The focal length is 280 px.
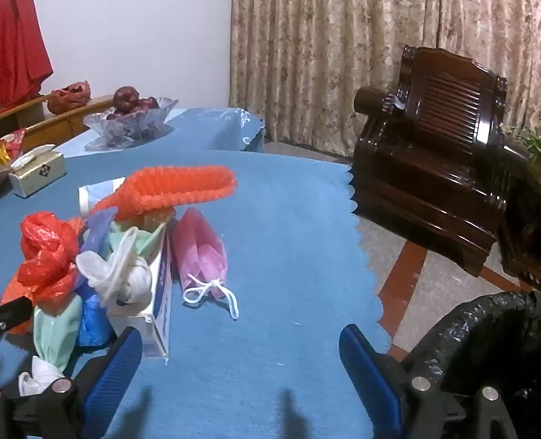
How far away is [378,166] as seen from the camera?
1179mm

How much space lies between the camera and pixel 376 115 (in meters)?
1.152

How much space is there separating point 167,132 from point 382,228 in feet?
3.393

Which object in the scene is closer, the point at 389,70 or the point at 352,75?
the point at 389,70

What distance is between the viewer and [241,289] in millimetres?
237

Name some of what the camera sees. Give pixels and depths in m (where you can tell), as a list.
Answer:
- black-lined bin [509,372]
- round worktop [263,261]: 0.271 m

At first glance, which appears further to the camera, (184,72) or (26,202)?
(184,72)

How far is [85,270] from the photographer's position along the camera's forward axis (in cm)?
11.6

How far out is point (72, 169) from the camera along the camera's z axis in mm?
492

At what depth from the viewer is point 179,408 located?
14.0 cm

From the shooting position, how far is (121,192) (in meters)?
0.166

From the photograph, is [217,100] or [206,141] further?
[217,100]

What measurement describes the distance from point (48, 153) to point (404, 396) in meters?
0.661

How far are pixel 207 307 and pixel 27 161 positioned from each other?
512 mm

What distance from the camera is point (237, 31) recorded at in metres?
2.113

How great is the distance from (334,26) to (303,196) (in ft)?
6.554

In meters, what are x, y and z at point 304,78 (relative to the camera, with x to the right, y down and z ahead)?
(0.296, -1.149, 2.015)

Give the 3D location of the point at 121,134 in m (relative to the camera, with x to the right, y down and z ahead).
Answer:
(-0.361, -0.223, 0.589)
